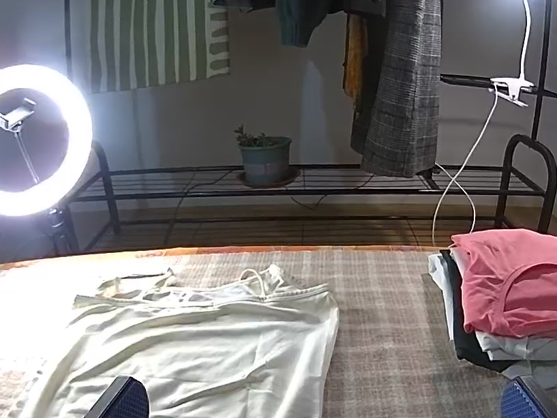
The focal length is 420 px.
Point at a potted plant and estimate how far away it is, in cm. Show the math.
Pixel: (266, 166)
Opposite edges: (262, 133), (262, 184)
Span in the image = 184 − 133 = 51 px
Actual span ≈ 14.4 cm
Depth = focal length × actual span ÷ span in the image = 420 × 14.4 ÷ 51 = 118.6 cm
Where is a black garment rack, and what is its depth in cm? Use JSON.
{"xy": [327, 181], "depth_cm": 123.5}
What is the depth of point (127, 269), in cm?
59.6
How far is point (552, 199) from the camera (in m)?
1.09
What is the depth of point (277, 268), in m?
0.55
